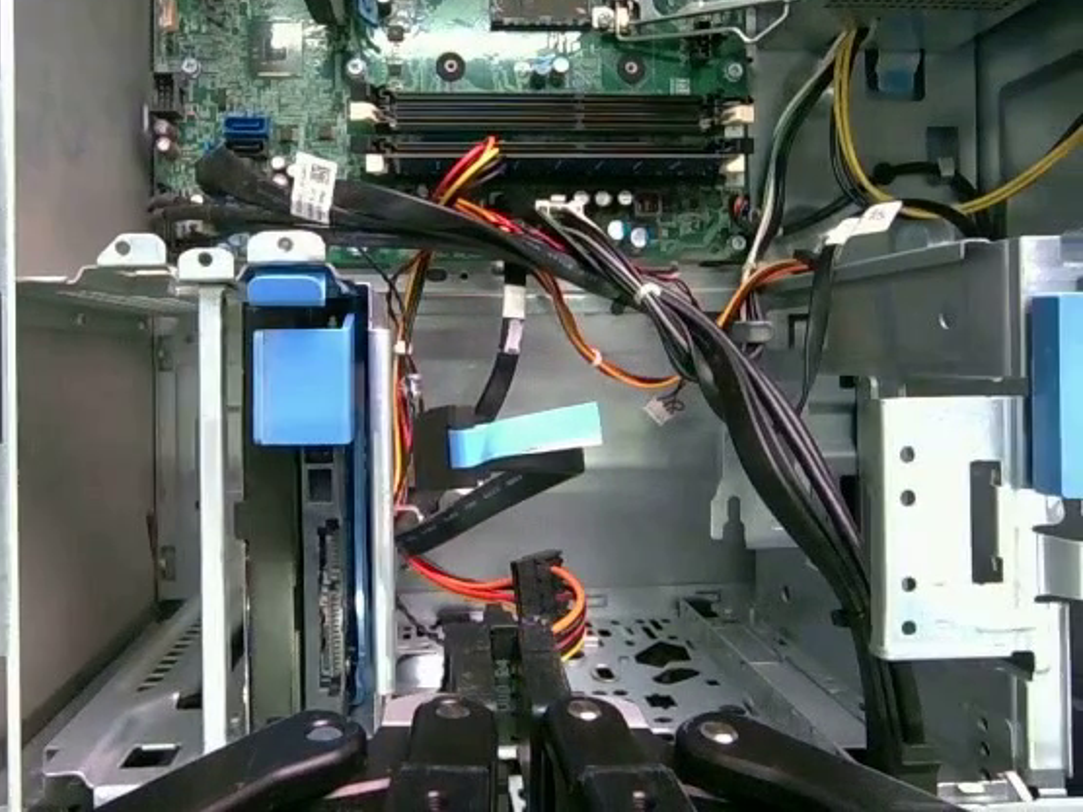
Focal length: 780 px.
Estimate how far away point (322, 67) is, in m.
0.312
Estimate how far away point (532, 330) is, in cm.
33.3
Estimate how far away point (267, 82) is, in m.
0.311
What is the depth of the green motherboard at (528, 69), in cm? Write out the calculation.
True span ~ 24.2 cm
Endpoints: (154, 69), (746, 69)
Span in pixels = 746 - 154 = 592 px
Distance from the camera = focal length * true span / span in pixels = 780 * 24.2 / 592 = 31.9 cm
